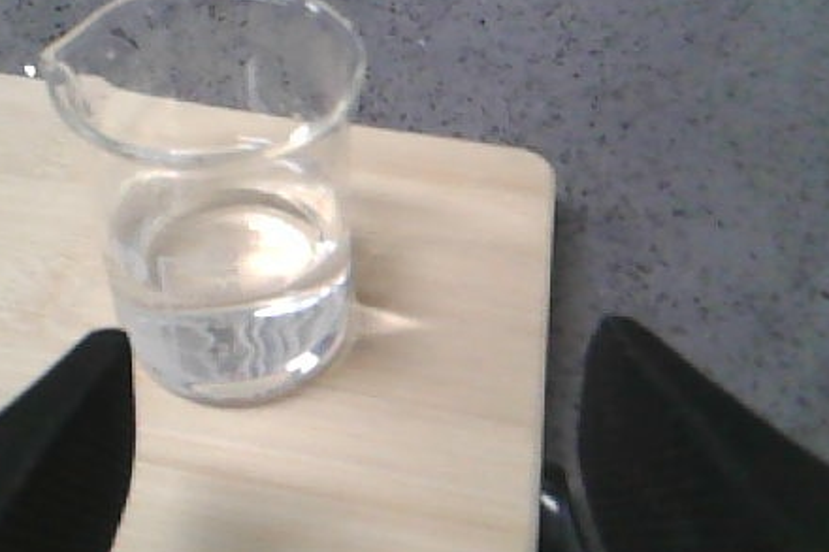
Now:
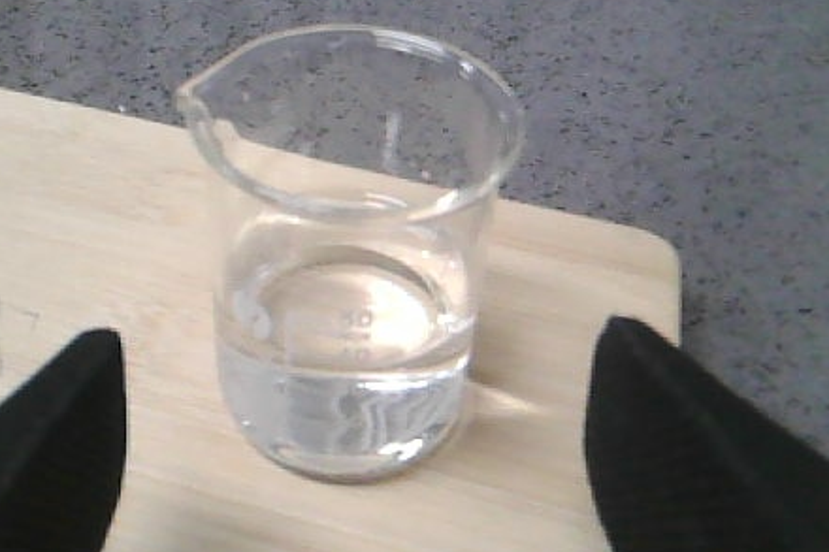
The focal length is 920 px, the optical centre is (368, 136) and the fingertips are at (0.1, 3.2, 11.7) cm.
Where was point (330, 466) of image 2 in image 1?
[223, 392]
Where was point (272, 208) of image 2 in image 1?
[139, 164]
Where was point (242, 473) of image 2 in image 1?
[143, 406]
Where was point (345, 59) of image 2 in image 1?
[199, 11]
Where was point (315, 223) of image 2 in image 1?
[189, 172]
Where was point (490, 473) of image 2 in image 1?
[374, 385]
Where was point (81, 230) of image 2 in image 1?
out of view
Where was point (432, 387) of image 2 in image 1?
[313, 308]
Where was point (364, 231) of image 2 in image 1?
[238, 173]
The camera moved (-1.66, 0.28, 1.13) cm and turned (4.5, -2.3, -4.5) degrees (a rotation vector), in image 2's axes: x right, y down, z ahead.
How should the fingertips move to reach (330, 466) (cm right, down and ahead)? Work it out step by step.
Same point in image 1: (223, 392)
Lens distortion: small
Without the rotation = (223, 392) rotated by (-4.5, 2.3, 4.5) degrees = (235, 459)
Disparity in x = 235 - 330 = -95 px
Pixels from centre = 235 - 368 = -133 px
Depth = (focal length · move right - pixels from centre · move ahead) / disparity = (920 · (-1.66) - (-133) · 1.13) / (-95) = (-1527.2 - (-150.29)) / (-95) = -1376.91 / (-95) = 14.5 cm
Right of the camera = (x - centre x) · depth / focal length = (330 - 368) · 14.5 / 920 = -0.6 cm
Down from the camera = (y - centre y) · depth / focal length = (466 - 136) · 14.5 / 920 = 5.2 cm
From the fingertips = (right, down, depth) - fingertips = (-0.6, 5.2, 14.5) - (0.1, 3.2, 11.7) = (-0.7, 2.0, 2.8) cm
If I closed now, would that point be between the fingertips? no
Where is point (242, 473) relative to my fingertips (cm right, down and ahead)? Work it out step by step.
Same point in image 1: (143, 406)
Lens distortion: small
Without the rotation = (143, 406) rotated by (-4.5, 2.3, 4.5) degrees = (153, 466)
Disparity in x = 153 - 242 = -89 px
Pixels from centre = 153 - 368 = -215 px
Depth = (focal length · move right - pixels from centre · move ahead) / disparity = (920 · (-1.66) - (-215) · 1.13) / (-89) = (-1527.2 - (-242.95)) / (-89) = -1284.25 / (-89) = 14.4 cm
Right of the camera = (x - centre x) · depth / focal length = (242 - 368) · 14.4 / 920 = -2.0 cm
Down from the camera = (y - centre y) · depth / focal length = (473 - 136) · 14.4 / 920 = 5.3 cm
From the fingertips = (right, down, depth) - fingertips = (-2.0, 5.3, 14.4) - (0.1, 3.2, 11.7) = (-2.1, 2.1, 2.7) cm
If I closed now, would that point be between the fingertips? no
